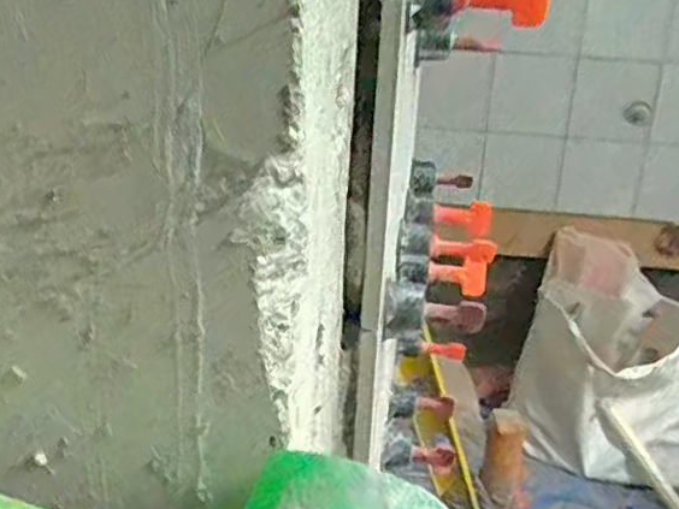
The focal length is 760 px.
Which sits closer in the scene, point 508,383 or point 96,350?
point 96,350

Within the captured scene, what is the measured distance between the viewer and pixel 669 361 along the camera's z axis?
4.322 ft

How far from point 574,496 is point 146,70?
1.308m

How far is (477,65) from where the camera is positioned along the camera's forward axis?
136.4 cm

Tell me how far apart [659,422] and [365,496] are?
1.328 m

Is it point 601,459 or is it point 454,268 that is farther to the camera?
point 601,459

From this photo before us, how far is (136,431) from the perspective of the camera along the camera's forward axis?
245 mm

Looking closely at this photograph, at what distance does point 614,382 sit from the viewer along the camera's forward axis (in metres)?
1.297

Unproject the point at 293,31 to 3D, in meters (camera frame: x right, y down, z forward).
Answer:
(-0.012, -0.056, 0.192)

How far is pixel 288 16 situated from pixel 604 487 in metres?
1.355

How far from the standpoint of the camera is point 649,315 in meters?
1.457

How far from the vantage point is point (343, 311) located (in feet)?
1.168

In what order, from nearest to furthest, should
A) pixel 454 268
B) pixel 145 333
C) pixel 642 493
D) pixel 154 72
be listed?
pixel 154 72 < pixel 145 333 < pixel 454 268 < pixel 642 493

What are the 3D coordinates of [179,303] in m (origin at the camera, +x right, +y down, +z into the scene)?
(-0.047, 0.015, 0.226)

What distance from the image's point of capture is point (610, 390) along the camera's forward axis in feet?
4.313

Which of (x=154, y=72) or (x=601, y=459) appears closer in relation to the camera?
(x=154, y=72)

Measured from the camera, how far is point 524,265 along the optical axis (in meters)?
1.506

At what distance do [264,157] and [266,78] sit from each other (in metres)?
0.021

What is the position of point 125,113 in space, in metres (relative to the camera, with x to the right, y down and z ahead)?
(-0.058, -0.038, 0.207)

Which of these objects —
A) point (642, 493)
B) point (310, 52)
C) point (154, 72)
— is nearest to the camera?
point (154, 72)

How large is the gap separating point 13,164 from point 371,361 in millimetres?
201

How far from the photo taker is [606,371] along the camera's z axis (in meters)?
1.266

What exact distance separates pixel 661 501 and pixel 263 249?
1328 mm
